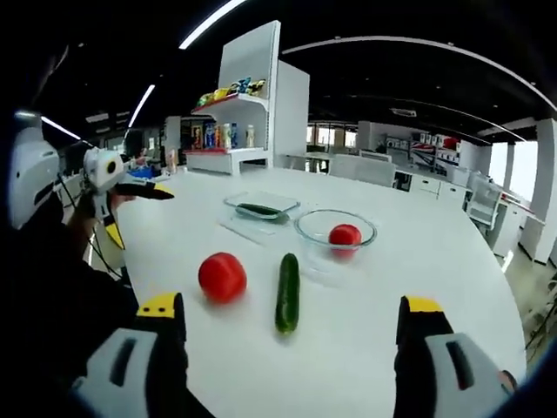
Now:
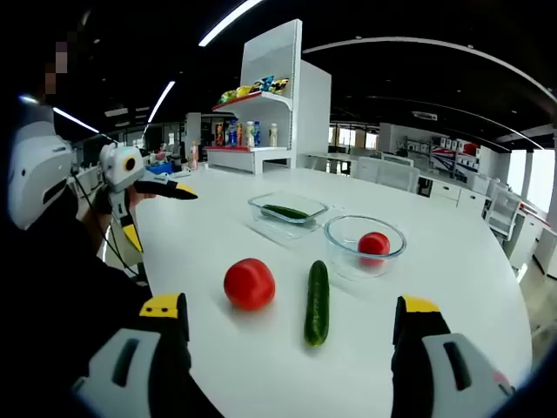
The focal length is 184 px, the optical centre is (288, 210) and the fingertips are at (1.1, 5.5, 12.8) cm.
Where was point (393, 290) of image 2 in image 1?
[365, 278]
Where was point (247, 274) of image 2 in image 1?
[218, 267]
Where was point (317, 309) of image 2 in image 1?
[286, 298]
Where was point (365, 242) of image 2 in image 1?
[335, 234]
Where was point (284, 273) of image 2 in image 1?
[256, 266]
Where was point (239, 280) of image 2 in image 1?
[211, 273]
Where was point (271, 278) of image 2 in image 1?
[241, 270]
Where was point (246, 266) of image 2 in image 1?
[218, 260]
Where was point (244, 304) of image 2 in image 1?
[216, 295]
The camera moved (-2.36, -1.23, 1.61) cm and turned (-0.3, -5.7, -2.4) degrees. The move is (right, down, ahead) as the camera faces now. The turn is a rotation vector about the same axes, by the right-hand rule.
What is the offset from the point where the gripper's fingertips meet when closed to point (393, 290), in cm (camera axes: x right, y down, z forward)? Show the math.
In image 1: (365, 278)
Lens distortion: too large to triangulate
Estimated depth ≈ 26.8 cm
Right of the camera ≈ 19.0 cm
Down from the camera ≈ 14.5 cm
From the fingertips = (right, down, depth) - fingertips = (19.0, 14.5, 26.8) - (1.1, 5.5, 12.8) = (17.9, 9.0, 14.0) cm
Is that point where the fingertips would close? no
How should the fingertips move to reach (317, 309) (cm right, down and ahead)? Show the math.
In image 1: (286, 298)
Lens distortion: too large to triangulate
Estimated depth ≈ 21.5 cm
Right of the camera ≈ 3.8 cm
Down from the camera ≈ 13.1 cm
From the fingertips = (right, down, depth) - fingertips = (3.8, 13.1, 21.5) - (1.1, 5.5, 12.8) = (2.7, 7.6, 8.7) cm
Is that point where the fingertips would close? no
